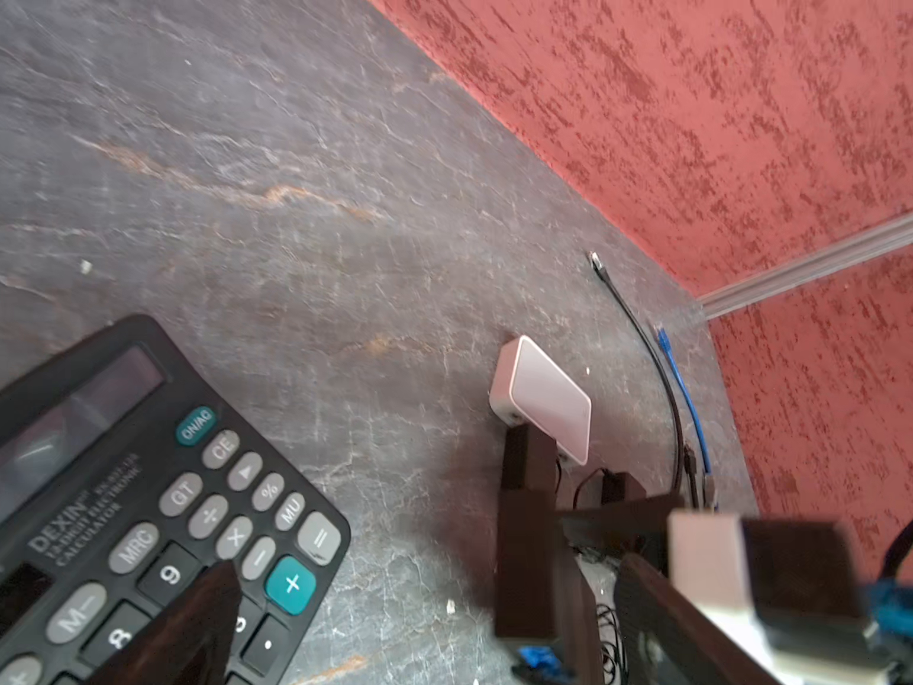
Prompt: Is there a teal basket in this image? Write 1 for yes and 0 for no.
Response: 0

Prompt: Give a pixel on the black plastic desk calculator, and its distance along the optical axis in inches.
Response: column 65, row 468, 5.4in

